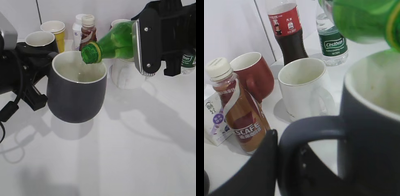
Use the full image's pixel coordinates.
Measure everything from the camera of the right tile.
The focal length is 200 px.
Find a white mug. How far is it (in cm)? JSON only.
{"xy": [305, 87], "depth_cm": 29.9}
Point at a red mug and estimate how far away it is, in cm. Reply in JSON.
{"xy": [252, 73], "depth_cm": 40.8}
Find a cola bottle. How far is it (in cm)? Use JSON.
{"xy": [289, 33], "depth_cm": 41.1}
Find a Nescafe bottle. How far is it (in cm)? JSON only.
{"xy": [240, 110], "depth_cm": 28.3}
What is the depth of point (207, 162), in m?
0.347
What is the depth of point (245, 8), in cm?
48.9
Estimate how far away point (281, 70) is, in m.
0.355
